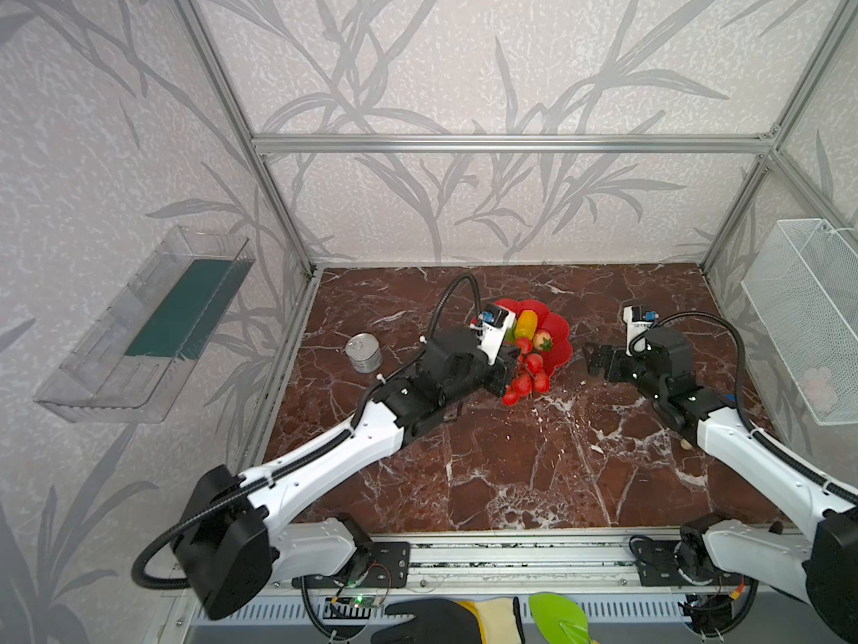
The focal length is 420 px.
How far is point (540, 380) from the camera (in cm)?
80.4
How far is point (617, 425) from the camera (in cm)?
93.3
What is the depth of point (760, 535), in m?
0.576
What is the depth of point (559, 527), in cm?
79.9
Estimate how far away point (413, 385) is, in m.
0.606
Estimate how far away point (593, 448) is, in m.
0.897
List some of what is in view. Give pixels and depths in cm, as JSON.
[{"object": "silver tin can", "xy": [363, 350], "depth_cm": 98.8}]
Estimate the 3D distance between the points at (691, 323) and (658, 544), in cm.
56.7
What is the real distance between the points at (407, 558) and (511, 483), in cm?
23.2
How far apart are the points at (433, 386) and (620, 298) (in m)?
0.747
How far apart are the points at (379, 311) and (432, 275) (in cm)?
18.7
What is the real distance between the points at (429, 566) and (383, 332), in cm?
54.2
